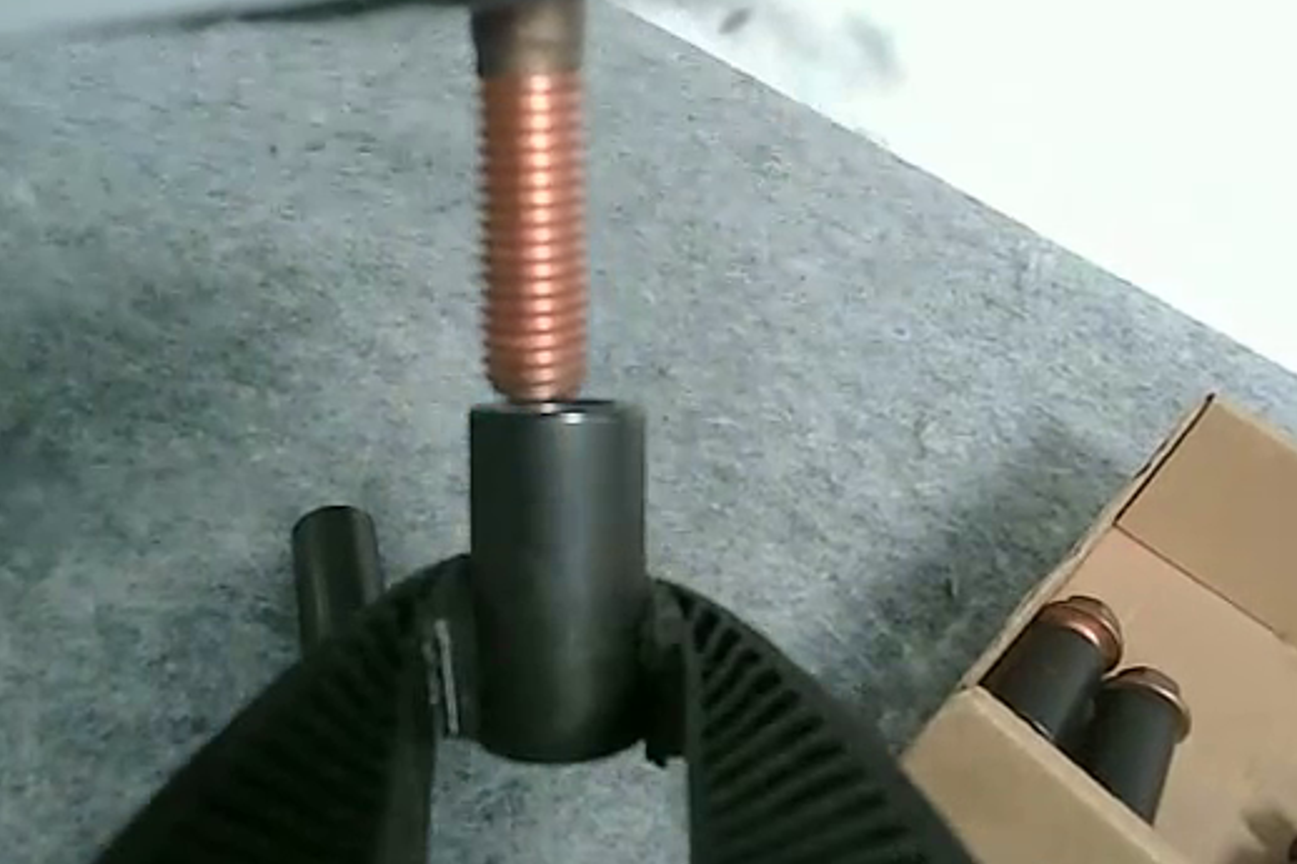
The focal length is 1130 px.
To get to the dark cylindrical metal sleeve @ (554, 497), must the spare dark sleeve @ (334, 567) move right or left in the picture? Right
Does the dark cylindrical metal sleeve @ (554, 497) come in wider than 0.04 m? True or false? False
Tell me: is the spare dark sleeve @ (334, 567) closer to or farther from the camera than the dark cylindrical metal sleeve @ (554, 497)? Farther
